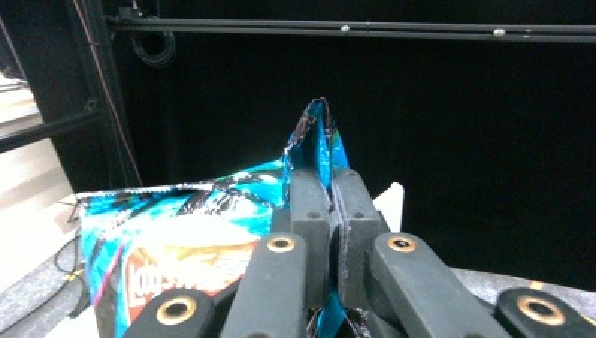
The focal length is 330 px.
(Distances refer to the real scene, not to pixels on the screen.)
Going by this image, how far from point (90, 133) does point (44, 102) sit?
0.192 metres

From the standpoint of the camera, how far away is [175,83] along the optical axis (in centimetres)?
136.0

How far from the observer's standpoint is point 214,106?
1347mm

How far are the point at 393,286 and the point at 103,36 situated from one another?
4.649 ft

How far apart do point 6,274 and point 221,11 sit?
59.20 inches

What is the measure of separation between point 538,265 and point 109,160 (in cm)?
173.8

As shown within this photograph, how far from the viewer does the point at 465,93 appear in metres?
1.046

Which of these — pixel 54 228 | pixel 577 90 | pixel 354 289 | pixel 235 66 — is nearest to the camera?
pixel 354 289

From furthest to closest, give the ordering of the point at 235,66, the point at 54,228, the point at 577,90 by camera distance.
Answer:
the point at 54,228 > the point at 235,66 > the point at 577,90

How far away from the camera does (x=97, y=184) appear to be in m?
1.296

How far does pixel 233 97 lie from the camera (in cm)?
130.3

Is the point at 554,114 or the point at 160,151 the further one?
the point at 160,151

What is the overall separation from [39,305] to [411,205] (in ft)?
5.085

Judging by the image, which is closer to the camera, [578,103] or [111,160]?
[578,103]

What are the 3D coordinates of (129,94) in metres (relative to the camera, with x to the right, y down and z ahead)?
(-0.686, -0.301, 1.300)

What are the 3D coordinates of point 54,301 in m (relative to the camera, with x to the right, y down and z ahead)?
(-1.005, 0.546, 1.301)

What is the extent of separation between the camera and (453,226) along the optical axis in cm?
125.8

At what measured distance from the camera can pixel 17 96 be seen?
1.410m

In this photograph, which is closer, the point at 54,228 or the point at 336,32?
the point at 336,32

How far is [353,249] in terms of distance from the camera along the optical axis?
0.079 meters

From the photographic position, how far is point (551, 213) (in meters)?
1.135

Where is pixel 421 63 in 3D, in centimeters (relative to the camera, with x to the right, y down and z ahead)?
(39.5, -33.6, 104.2)

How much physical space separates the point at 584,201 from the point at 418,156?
54.8 centimetres
